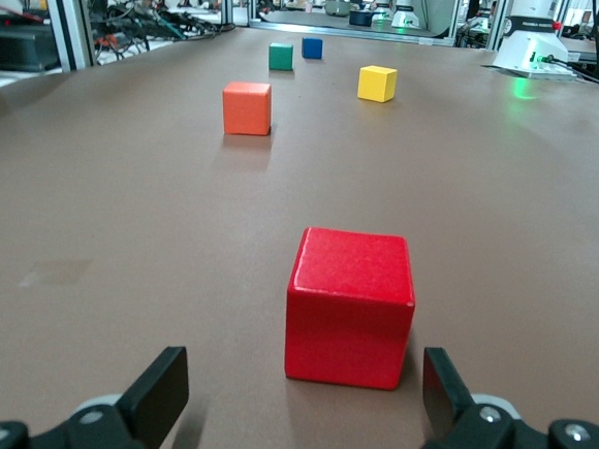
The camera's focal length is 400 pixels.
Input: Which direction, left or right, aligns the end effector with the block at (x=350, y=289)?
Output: right
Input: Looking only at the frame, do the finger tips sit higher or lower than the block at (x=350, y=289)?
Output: lower
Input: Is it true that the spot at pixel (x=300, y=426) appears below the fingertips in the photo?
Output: yes
